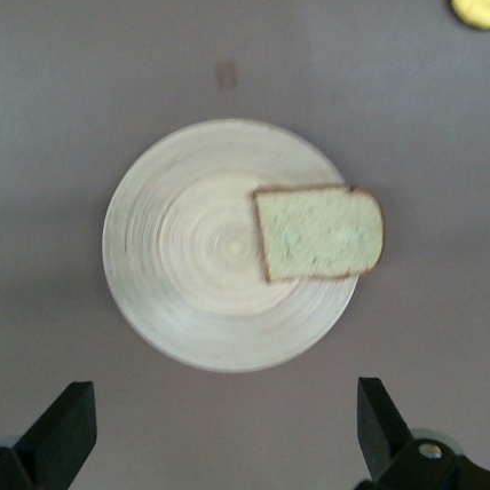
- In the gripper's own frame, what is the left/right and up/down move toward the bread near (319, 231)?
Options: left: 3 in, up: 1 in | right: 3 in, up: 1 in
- right: 3 in, up: 1 in
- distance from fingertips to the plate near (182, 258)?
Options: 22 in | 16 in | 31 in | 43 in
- 16 in
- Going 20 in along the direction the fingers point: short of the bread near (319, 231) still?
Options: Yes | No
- No
